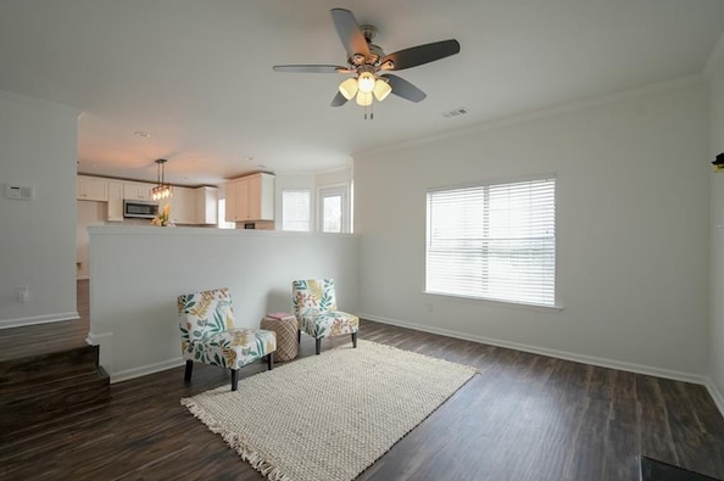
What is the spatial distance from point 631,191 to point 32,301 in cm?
627

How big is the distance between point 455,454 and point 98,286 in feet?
10.3

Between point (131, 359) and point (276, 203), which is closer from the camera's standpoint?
point (131, 359)

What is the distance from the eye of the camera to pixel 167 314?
3.26 metres

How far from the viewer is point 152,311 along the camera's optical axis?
3.16 metres

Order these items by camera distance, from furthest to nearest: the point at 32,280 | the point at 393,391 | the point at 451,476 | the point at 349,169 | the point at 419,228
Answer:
the point at 349,169 → the point at 419,228 → the point at 32,280 → the point at 393,391 → the point at 451,476

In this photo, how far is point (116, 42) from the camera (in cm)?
243

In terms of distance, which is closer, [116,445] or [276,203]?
[116,445]

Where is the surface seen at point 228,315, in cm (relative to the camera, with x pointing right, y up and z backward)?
(-135, -76, -328)

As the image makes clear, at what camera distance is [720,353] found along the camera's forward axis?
268 cm

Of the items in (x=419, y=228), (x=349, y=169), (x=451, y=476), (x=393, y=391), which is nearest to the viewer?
(x=451, y=476)

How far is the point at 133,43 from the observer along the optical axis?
96.4 inches

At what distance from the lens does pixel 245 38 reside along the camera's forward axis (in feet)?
7.91

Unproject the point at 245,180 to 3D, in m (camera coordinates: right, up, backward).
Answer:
(-2.56, 1.31, -7.16)

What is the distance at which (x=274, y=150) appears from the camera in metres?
5.39

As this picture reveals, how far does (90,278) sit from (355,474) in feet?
9.07

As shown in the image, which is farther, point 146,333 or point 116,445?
point 146,333

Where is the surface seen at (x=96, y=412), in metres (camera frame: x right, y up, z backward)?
(-2.01, -1.30, -2.42)

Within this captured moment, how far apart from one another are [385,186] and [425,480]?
4095 millimetres

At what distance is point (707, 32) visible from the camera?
2.40 m

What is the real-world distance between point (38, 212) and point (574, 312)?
587 cm

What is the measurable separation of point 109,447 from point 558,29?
160 inches

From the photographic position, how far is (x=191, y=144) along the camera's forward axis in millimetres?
4960
